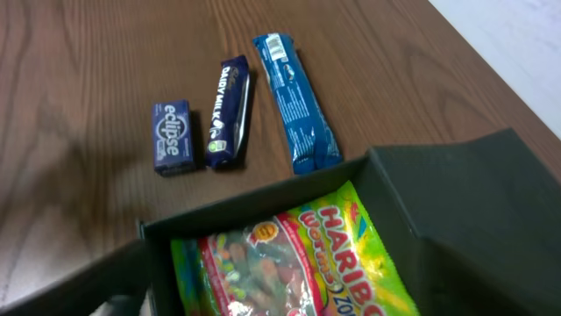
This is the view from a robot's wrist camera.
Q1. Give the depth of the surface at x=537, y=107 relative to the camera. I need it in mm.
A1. 374 millimeters

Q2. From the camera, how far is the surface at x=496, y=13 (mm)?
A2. 393 millimeters

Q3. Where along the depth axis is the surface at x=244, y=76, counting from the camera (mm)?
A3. 334 millimeters

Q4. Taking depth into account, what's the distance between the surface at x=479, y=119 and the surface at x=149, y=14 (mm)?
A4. 466 millimeters

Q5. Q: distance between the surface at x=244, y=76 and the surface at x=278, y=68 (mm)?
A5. 44 millimeters

